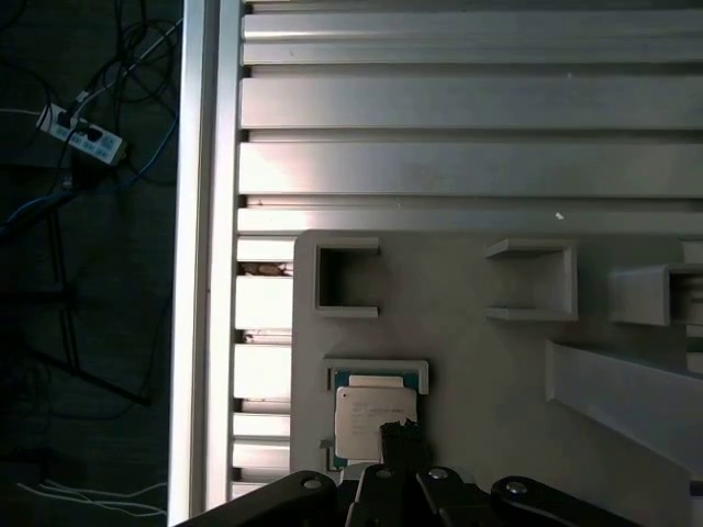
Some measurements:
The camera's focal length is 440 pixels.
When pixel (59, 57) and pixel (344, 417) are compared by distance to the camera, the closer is pixel (344, 417).
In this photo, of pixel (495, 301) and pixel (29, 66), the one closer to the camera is pixel (495, 301).
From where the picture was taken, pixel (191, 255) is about 10.0 in away.
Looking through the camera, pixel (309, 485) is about 4.1 in away.
